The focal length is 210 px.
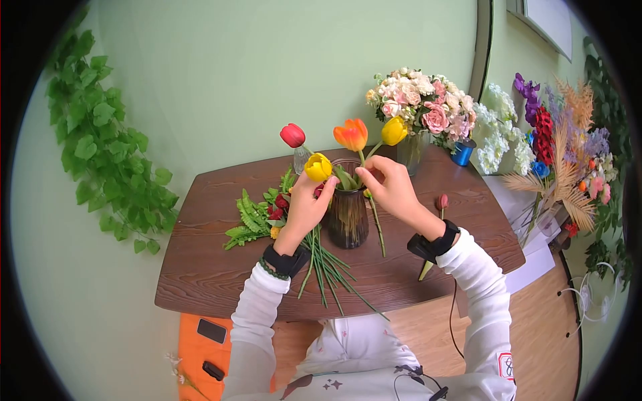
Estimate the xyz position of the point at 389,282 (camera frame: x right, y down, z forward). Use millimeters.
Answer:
(149, 168, 439)

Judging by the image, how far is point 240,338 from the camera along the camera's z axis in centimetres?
28.4

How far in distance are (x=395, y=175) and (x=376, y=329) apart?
1.379 ft

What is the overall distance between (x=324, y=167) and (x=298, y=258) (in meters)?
0.18

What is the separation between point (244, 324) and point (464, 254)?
38.0cm

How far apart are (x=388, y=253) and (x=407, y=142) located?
329 millimetres

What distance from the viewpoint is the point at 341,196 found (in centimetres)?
38.0

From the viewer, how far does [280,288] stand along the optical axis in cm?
33.4

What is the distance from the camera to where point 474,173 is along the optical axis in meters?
0.64

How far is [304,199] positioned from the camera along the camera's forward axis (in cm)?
32.9

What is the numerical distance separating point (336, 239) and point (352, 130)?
1.002 feet

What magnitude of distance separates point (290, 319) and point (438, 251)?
1.137 ft

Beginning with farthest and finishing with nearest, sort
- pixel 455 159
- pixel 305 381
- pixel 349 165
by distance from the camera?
1. pixel 455 159
2. pixel 349 165
3. pixel 305 381

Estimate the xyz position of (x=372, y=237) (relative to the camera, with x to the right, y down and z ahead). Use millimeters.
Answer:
(123, 70, 521)

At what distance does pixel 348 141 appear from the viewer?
257mm

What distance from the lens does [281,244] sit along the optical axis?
33.1cm

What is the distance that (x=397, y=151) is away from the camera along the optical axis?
622 millimetres

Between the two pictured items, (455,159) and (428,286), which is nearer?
(428,286)

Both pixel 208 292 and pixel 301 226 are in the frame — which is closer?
pixel 301 226

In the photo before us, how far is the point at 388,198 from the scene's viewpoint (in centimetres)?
29.2

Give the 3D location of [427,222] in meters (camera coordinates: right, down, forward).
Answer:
(0.155, 0.019, 0.283)

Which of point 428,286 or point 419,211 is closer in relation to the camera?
point 419,211

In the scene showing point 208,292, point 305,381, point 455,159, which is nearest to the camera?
point 305,381
